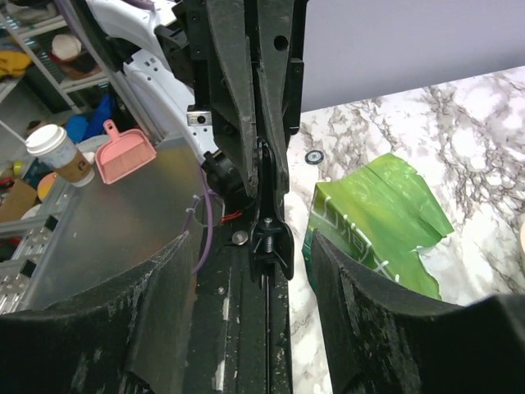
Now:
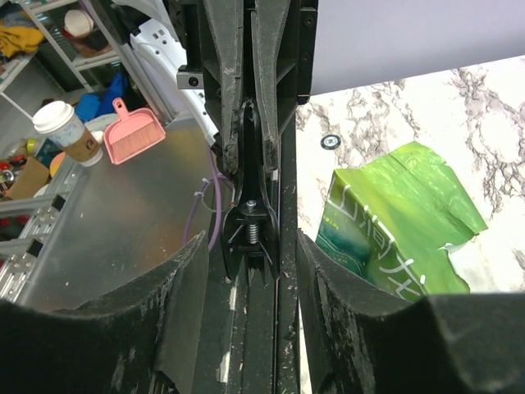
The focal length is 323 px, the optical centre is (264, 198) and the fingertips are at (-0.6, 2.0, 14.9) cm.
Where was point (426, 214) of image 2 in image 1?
[400, 220]
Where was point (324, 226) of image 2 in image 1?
[309, 235]
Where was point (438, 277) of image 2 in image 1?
[411, 275]
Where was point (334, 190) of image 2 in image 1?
[317, 202]
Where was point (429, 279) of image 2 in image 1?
[403, 278]
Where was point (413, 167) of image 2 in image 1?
[388, 177]
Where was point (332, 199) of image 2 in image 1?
[316, 209]
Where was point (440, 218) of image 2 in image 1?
[412, 224]
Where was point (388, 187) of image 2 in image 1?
[365, 197]
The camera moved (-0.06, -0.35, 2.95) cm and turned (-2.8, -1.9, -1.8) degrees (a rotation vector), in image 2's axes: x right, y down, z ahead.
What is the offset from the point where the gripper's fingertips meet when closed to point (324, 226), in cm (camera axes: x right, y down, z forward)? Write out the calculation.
Match in image 1: (309, 235)
Lens distortion: small
With the camera's turn undone = (309, 235) rotated by (2.8, 1.9, 1.8) degrees = (319, 221)
Parallax in x = 319 - 324 = -5 px, too small to triangulate
Depth ≈ 35.8 cm
Right of the camera = (x - centre x) · depth / focal length = (324 - 264) · 35.8 / 323 = 6.7 cm
Down from the camera = (y - centre y) · depth / focal length = (226 - 198) · 35.8 / 323 = 3.1 cm
Offset = (right, down, depth) - fingertips = (6.7, 3.1, 35.8) - (-0.6, 2.0, 14.9) = (7.3, 1.1, 20.9) cm
Would closing now pinch that exact spot? no
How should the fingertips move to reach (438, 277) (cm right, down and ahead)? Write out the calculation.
Match in image 1: (411, 275)
Lens distortion: small
With the camera's turn undone = (411, 275) rotated by (2.8, 1.9, 1.8) degrees = (420, 264)
Parallax in x = 420 - 438 = -18 px
Pixels from centre = 420 - 264 = 156 px
Depth = (focal length · move right - pixels from centre · move ahead) / parallax = (323 · (-0.06) - 156 · 2.95) / (-18) = (-19.38 - 460.2) / (-18) = -479.58 / (-18) = 26.6 cm
Right of the camera ≈ 14.5 cm
Down from the camera ≈ 6.5 cm
Offset = (right, down, depth) - fingertips = (14.5, 6.5, 26.6) - (-0.6, 2.0, 14.9) = (15.1, 4.5, 11.7) cm
Would closing now pinch that exact spot? no
